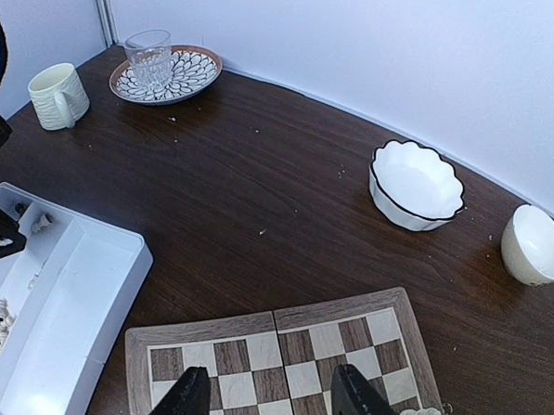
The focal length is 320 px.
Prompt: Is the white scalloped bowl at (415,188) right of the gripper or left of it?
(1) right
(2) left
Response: (1) right

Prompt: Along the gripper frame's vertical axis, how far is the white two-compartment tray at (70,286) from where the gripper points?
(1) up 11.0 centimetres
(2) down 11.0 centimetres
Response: (2) down 11.0 centimetres

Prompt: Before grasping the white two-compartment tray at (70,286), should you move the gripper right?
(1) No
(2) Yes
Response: (1) No

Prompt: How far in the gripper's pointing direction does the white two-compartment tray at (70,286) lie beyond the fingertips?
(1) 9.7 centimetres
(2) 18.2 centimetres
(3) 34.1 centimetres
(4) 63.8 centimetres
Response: (2) 18.2 centimetres

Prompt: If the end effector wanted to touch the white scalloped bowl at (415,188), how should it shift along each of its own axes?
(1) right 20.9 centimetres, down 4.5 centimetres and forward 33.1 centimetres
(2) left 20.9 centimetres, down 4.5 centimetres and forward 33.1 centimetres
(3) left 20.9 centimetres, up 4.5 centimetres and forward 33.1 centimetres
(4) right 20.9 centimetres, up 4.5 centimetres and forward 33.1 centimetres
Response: (1) right 20.9 centimetres, down 4.5 centimetres and forward 33.1 centimetres

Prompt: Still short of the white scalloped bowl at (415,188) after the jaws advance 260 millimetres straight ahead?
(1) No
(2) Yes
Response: (2) Yes

